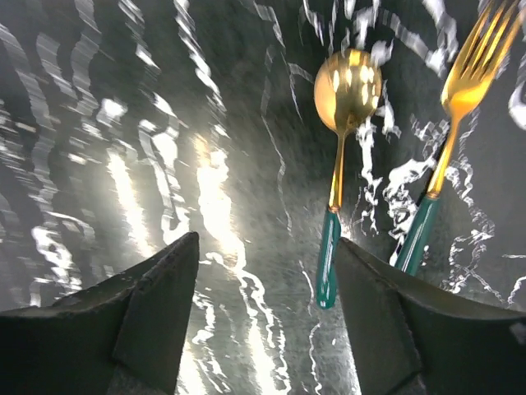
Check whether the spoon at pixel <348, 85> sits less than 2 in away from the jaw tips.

no

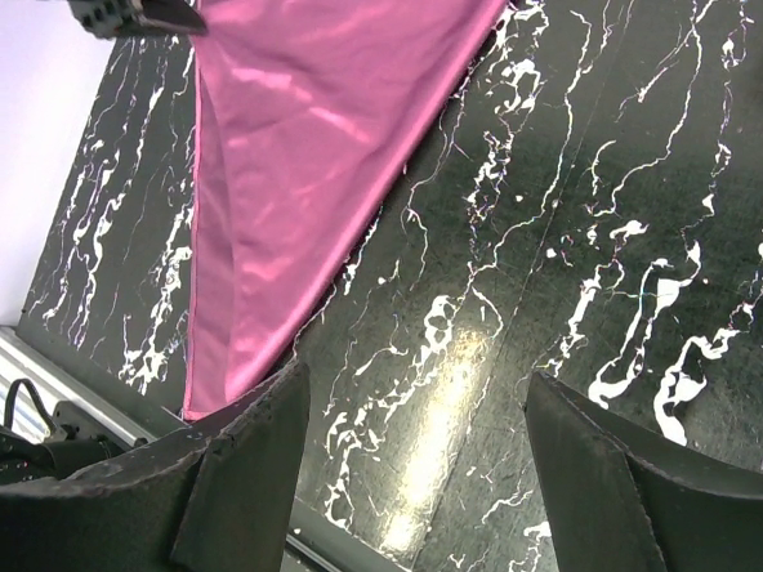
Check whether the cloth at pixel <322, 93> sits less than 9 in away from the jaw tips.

no

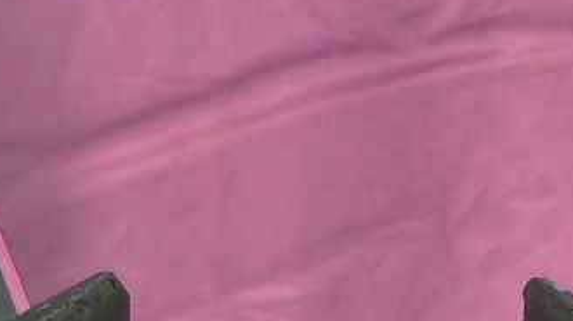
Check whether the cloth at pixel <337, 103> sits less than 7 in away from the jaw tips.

no

